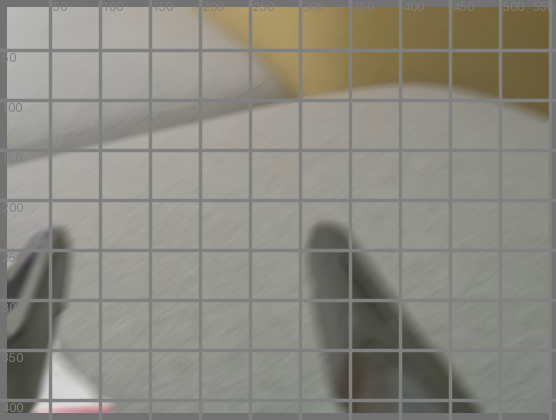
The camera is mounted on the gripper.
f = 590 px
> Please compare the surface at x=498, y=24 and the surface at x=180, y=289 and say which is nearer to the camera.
The surface at x=180, y=289
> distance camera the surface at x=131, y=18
About 91.4 cm
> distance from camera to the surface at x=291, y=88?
About 74.0 cm
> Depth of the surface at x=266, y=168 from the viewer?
About 39.3 cm
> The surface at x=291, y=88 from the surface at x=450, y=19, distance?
About 19.2 cm
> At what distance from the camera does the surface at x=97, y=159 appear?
About 44.5 cm
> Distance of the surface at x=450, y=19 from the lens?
About 64.7 cm
